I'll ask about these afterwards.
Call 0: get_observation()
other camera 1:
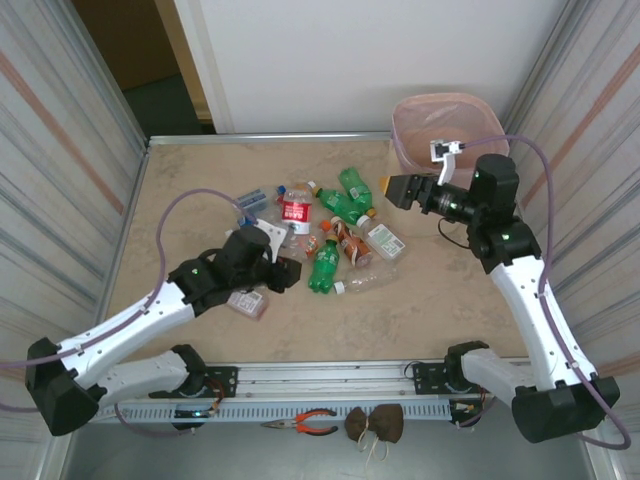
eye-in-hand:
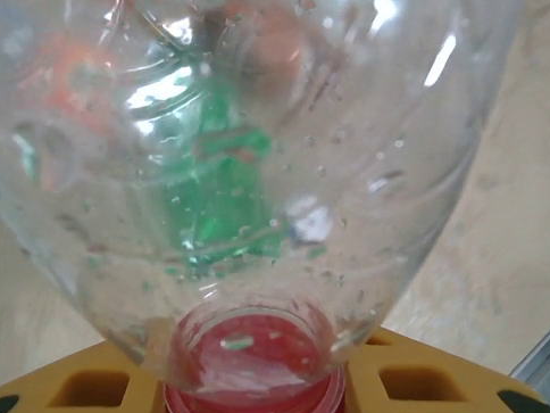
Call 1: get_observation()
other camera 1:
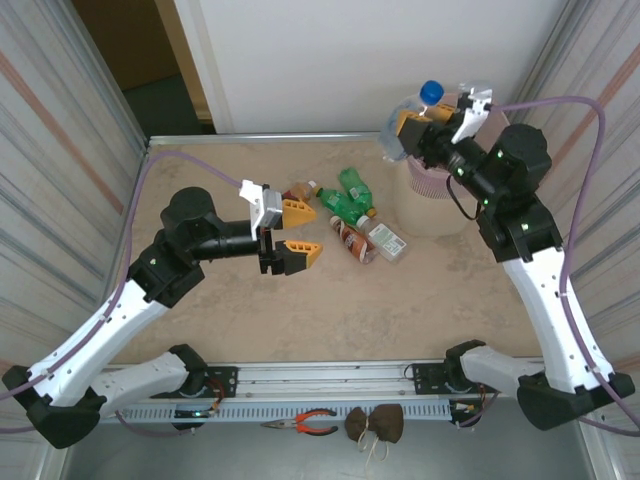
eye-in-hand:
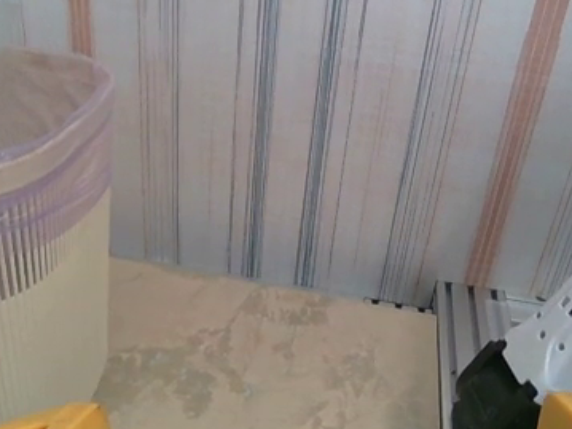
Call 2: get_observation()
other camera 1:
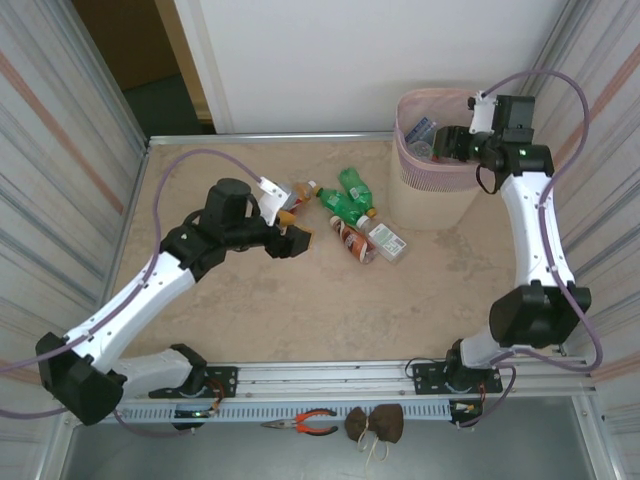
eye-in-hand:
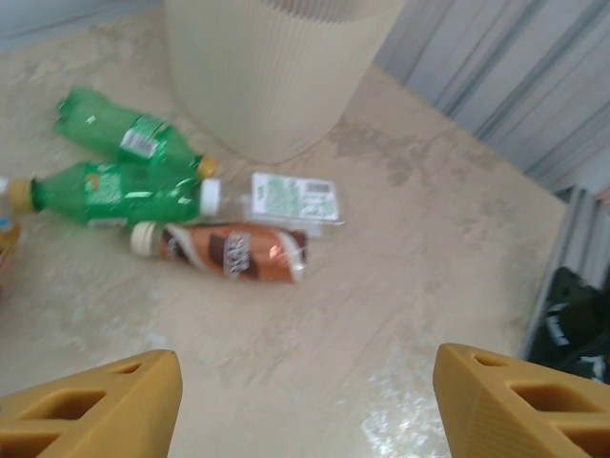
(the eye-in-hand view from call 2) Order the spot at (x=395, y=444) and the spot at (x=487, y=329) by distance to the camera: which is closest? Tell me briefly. Looks like the spot at (x=395, y=444).
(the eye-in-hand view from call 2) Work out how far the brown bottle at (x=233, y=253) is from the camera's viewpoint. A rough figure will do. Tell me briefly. Roughly 34 cm.
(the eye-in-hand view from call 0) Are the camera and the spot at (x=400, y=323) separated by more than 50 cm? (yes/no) no
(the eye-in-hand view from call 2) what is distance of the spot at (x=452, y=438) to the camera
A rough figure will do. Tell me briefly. Estimated at 8 cm.
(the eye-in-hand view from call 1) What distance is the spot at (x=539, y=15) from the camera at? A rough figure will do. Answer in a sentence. It's roughly 64 cm from the lens.
